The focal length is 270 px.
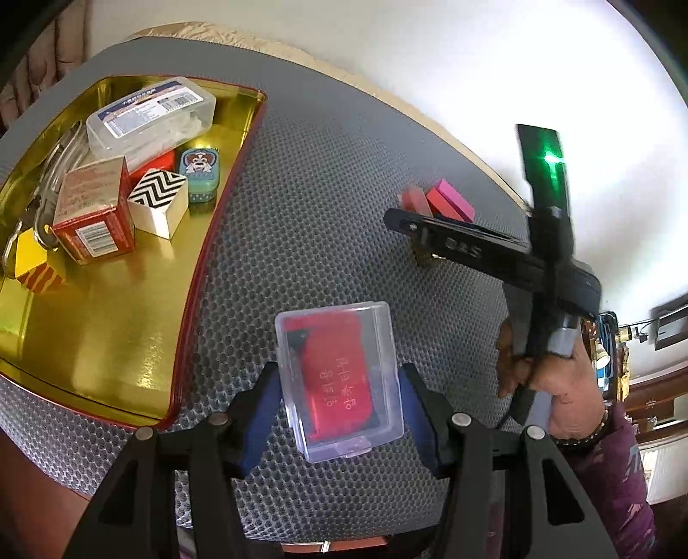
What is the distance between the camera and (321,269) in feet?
0.631

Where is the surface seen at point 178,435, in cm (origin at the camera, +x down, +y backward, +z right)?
(4.5, -6.6, -5.3)

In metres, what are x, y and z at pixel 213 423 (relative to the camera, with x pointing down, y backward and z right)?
(0.040, -0.070, -0.040)

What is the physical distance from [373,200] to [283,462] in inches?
8.90

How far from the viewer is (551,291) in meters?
0.109

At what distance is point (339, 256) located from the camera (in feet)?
0.663

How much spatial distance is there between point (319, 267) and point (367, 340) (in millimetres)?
91

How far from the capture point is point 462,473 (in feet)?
0.164

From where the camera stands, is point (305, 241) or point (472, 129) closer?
point (305, 241)

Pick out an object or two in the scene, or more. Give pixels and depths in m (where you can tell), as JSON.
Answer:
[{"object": "clear lidded box", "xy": [150, 115]}, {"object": "red carton", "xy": [94, 211]}, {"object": "gold tin", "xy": [107, 326]}, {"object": "yellow block", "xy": [30, 262]}, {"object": "zigzag cube", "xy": [158, 201]}, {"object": "teal tin", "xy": [199, 171], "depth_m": 0.174}]

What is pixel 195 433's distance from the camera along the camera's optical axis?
0.210ft

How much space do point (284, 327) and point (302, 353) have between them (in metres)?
0.014

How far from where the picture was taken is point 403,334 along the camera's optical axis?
0.208 metres

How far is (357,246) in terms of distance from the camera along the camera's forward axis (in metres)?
0.213

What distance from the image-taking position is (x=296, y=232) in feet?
0.632

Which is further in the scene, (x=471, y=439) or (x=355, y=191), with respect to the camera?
(x=355, y=191)

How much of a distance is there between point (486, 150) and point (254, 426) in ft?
2.002

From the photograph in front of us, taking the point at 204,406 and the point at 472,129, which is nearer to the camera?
the point at 204,406
